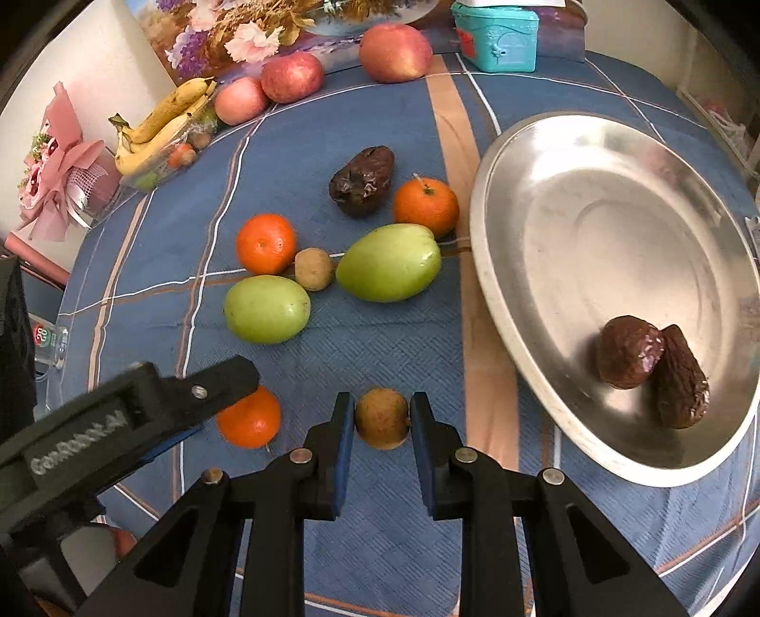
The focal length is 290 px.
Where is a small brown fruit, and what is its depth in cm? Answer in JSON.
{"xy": [382, 418], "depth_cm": 11.0}
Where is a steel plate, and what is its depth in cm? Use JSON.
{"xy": [570, 189], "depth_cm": 14.4}
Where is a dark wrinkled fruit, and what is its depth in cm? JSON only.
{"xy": [363, 180], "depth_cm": 15.2}
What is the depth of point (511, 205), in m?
0.139
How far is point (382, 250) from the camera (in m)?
0.128
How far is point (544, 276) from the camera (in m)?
0.135
